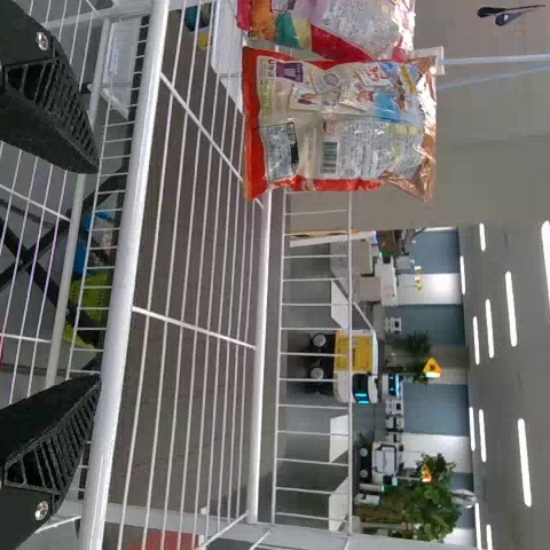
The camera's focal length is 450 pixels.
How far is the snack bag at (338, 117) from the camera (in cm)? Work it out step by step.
True span ≈ 14.4 cm
Opposite edges: (338, 190), (339, 61)
Span in the image = sqrt((339 - 338)^2 + (190 - 61)^2) = 129 px
Depth = focal length * true span / span in the image = 450 * 14.4 / 129 = 50.2 cm
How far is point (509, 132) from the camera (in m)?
1.510
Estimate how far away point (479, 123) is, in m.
1.545
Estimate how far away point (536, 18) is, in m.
1.555
